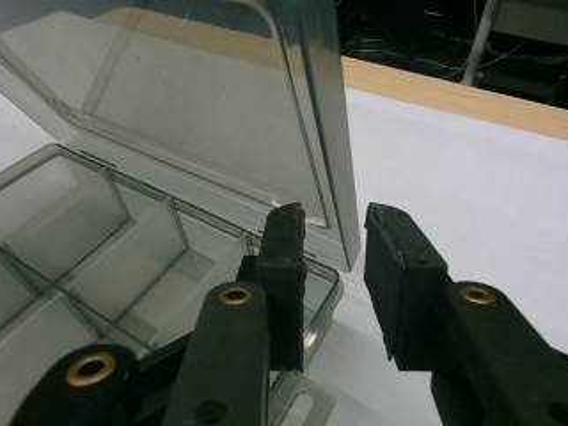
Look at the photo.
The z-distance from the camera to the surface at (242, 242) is 18.0 centimeters.
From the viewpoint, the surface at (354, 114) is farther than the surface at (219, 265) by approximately 14.7 centimeters.
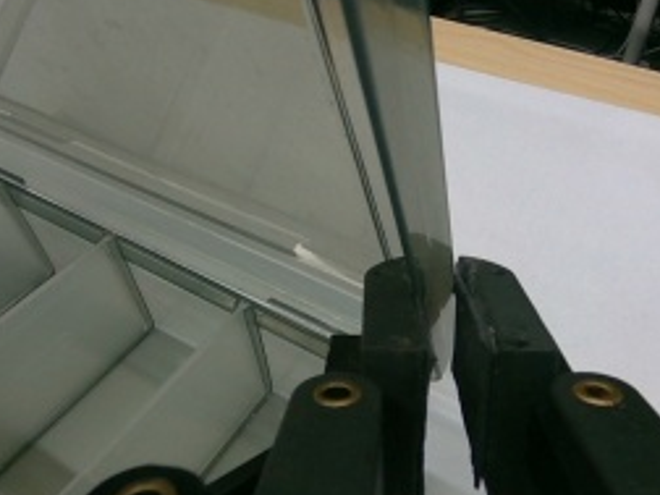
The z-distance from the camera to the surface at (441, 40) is 37.6 centimeters.
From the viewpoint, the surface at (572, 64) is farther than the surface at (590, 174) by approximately 11.1 centimeters.
